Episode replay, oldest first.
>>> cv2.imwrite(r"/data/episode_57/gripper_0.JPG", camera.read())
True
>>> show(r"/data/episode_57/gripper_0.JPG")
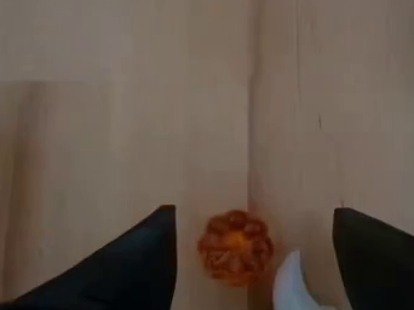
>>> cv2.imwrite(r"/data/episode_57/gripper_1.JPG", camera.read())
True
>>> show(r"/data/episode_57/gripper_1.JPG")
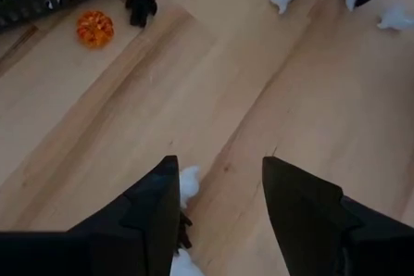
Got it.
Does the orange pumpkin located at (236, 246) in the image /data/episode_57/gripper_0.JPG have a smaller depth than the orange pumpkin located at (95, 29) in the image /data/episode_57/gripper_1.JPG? yes
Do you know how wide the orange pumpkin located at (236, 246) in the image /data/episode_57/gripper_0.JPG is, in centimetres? approx. 2.3 centimeters
